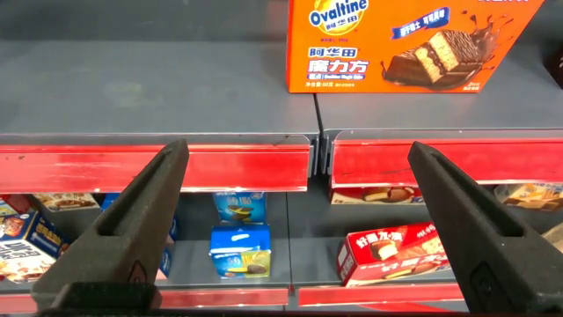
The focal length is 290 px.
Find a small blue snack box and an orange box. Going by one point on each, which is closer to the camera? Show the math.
Small blue snack box: at (239, 245), depth: about 46.0 cm
Orange box: at (401, 45), depth: about 22.0 cm
Depths: 22.0 < 46.0
Answer: orange box
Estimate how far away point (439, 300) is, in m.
0.548
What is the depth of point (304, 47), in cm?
22.0
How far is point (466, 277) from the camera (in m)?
0.085
